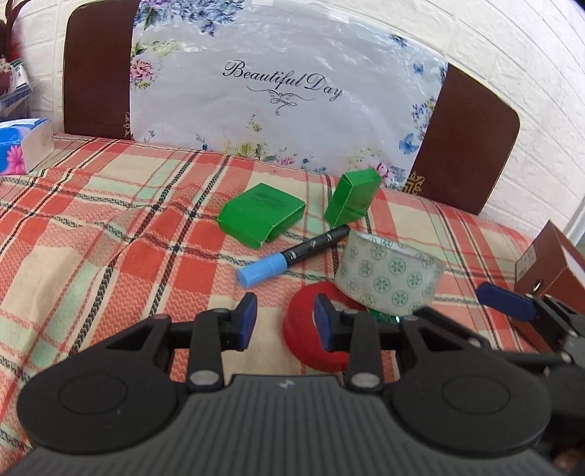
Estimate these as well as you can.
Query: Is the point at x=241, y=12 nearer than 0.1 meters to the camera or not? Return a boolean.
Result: False
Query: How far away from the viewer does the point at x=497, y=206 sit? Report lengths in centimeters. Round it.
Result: Approximately 47 centimeters
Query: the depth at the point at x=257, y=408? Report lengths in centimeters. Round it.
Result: Approximately 5 centimeters
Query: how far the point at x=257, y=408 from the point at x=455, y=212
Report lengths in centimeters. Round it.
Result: Approximately 48 centimeters
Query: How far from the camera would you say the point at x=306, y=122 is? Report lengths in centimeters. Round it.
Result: Approximately 37 centimeters
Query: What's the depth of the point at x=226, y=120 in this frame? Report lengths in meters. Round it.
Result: Approximately 0.37 meters
